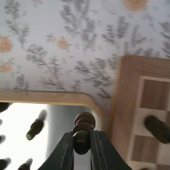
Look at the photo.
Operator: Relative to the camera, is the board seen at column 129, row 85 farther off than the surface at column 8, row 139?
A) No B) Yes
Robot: A
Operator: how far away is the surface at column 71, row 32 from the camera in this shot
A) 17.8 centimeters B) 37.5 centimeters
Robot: A
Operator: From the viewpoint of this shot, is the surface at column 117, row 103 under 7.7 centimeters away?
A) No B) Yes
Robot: A
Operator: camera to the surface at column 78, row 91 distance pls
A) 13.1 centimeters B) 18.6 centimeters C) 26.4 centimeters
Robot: B
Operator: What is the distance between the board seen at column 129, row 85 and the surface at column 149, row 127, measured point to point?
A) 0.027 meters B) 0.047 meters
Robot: B
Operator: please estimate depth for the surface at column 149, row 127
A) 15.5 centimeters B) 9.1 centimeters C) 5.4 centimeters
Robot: A
